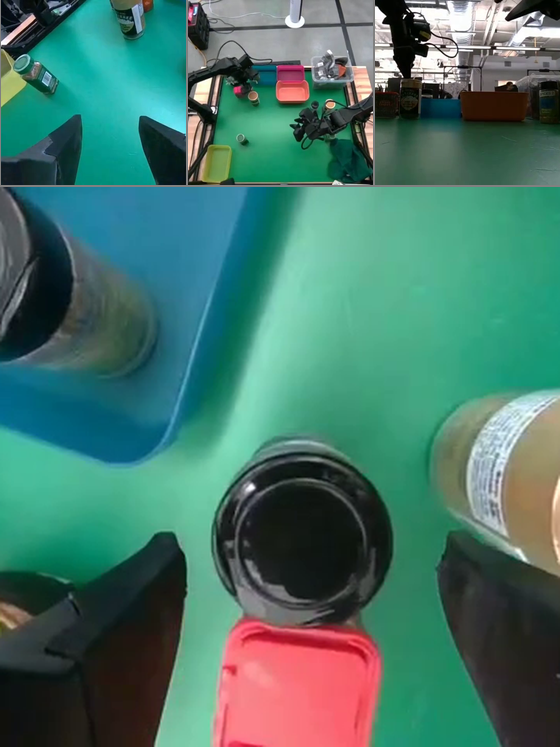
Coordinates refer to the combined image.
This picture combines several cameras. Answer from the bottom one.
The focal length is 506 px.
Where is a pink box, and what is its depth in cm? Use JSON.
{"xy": [296, 683], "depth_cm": 15.0}
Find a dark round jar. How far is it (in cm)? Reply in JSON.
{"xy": [303, 533], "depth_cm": 12.2}
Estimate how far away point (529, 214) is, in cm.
20.7
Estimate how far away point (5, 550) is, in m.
0.237
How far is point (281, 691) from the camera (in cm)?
15.0
